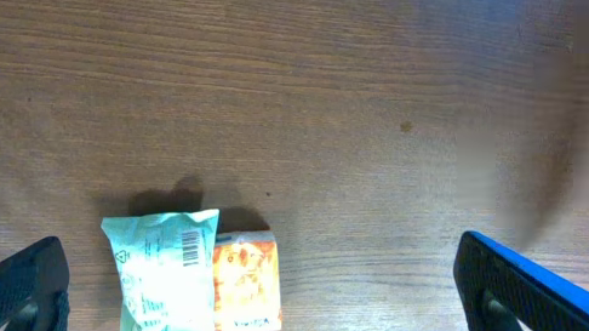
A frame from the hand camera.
Would at least one of these be false in the camera view: 'the teal packet at (161, 244) is left of the gripper', 'the gripper is right of the teal packet at (161, 244)'?
no

Seen through the back of a slide of this image, which side holds the barcode at (192, 237), right or left?
right

